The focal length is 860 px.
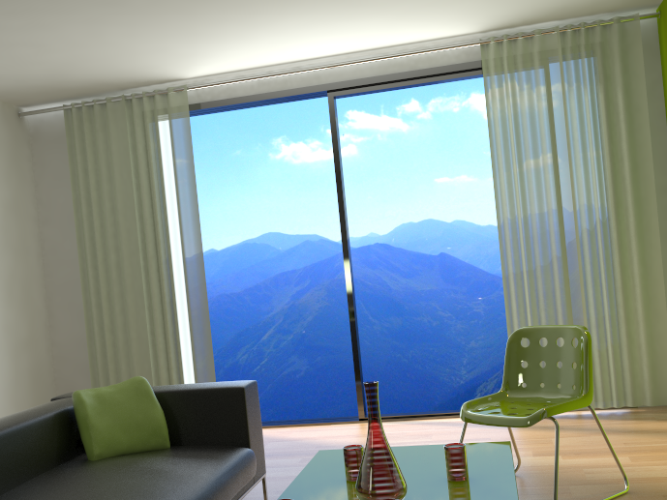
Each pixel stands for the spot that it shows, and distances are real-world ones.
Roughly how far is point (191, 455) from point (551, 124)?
3.49 metres

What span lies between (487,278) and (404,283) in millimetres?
1161

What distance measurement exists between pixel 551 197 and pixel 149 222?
289 centimetres

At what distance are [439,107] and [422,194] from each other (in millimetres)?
1241

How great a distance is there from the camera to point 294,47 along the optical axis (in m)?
5.82

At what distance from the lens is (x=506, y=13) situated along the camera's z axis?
18.3 feet

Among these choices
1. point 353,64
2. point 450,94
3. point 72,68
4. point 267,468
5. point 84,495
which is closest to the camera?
point 84,495

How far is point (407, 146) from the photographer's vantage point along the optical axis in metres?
12.4

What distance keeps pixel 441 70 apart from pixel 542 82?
2.29 ft

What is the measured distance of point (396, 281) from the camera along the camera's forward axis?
12404 millimetres

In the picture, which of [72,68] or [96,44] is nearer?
[96,44]

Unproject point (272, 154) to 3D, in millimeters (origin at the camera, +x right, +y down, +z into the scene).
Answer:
(-888, -1386, 12486)

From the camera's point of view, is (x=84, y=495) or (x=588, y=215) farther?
(x=588, y=215)

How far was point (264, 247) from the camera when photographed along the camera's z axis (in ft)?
40.7

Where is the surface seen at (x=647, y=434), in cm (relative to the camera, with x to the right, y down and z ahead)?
(181, 107, 505)

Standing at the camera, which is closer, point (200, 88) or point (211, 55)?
point (211, 55)

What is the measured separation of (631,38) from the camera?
5832 millimetres

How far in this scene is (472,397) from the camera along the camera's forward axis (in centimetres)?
1222

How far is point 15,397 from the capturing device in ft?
20.0

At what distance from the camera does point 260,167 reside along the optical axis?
490 inches

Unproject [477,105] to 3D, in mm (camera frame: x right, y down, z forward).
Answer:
(1998, -2002, 12224)

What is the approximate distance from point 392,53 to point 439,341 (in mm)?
6746

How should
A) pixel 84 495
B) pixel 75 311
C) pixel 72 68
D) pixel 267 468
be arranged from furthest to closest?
1. pixel 75 311
2. pixel 72 68
3. pixel 267 468
4. pixel 84 495
